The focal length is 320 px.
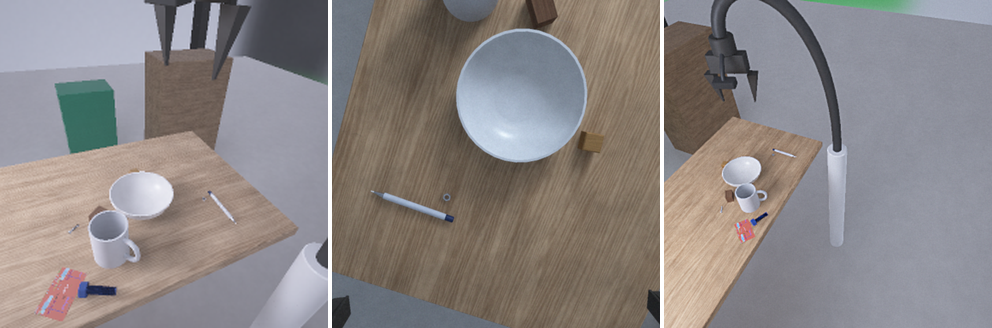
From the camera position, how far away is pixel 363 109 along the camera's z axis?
0.421 m

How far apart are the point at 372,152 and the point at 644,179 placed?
1.252 ft

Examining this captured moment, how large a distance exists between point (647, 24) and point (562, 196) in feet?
0.826

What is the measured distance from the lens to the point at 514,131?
430 mm

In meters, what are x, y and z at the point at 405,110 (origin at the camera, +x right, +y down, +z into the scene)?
(-0.122, -0.072, 0.424)

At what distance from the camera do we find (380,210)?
1.468 feet

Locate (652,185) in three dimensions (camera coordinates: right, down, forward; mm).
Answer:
(221, 30, 458)

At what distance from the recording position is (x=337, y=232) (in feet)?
1.478

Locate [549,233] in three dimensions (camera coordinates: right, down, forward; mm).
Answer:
(77, 101, 464)

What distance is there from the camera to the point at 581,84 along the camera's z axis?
1.270 ft

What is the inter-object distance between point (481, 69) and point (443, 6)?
0.095 metres

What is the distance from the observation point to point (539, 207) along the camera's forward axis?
457mm

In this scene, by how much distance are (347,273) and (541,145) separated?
34.0 cm

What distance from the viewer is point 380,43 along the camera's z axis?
16.01 inches

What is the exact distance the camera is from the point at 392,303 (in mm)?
1409

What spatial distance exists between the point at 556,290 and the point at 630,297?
0.111 m

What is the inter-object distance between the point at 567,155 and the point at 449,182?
0.169 m

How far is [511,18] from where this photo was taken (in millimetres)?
409
